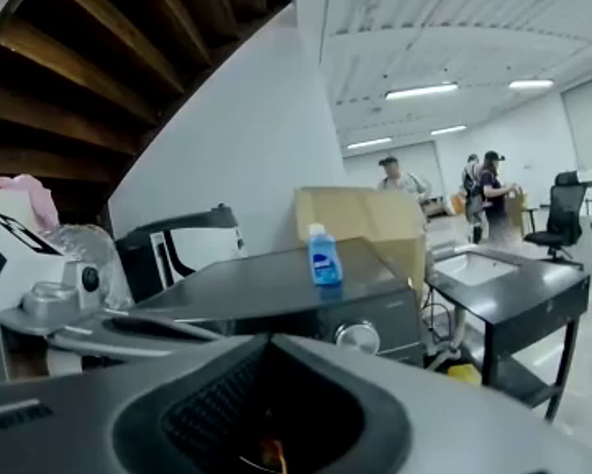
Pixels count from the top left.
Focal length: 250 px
<question>What's the z-distance of the washer near x=287, y=284 from the camera? Give it in m. Number only.</question>
<answer>0.467</answer>
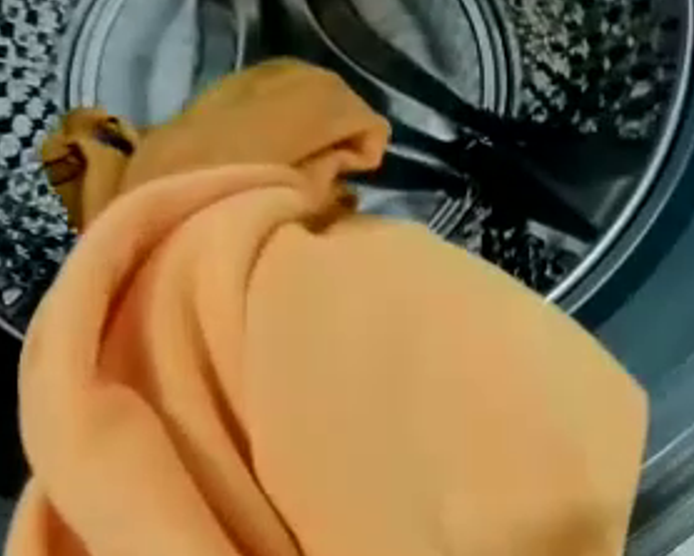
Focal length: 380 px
<question>What's the z-distance of point x=617, y=180 from the camera? Give it in m. Number only.</question>
<answer>0.246</answer>
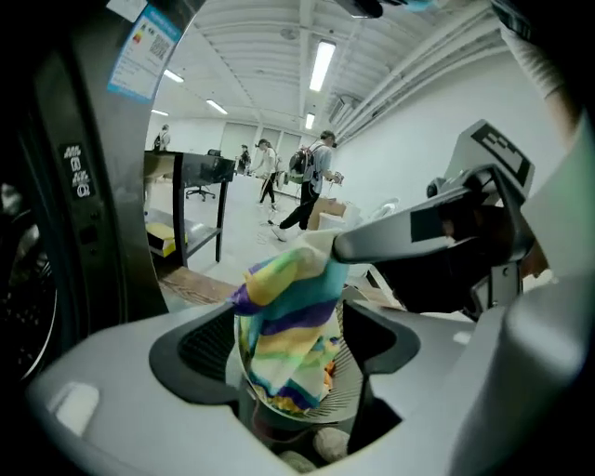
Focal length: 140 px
<question>What's the z-distance of the cloth near x=284, y=325 from the camera? Give it in m. Number only.</question>
<answer>0.094</answer>
